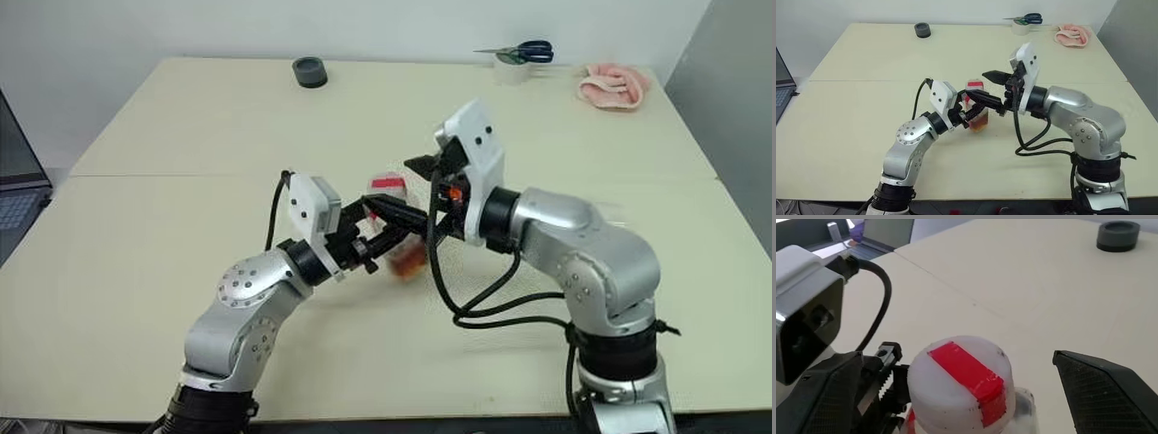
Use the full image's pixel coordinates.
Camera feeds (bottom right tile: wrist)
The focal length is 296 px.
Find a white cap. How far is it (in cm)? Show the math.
Location: (961, 386)
Opposite edges: (911, 398), (1012, 385)
Apparent size = √((1012 − 911)² + (398 − 385)²) = 102 px
Real size ≈ 3.4 cm
Depth = focal length × real size ÷ apparent size = 296 × 3.4 ÷ 102 = 9.9 cm
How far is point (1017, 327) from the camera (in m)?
0.39
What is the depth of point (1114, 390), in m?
0.07
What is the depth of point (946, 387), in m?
0.09
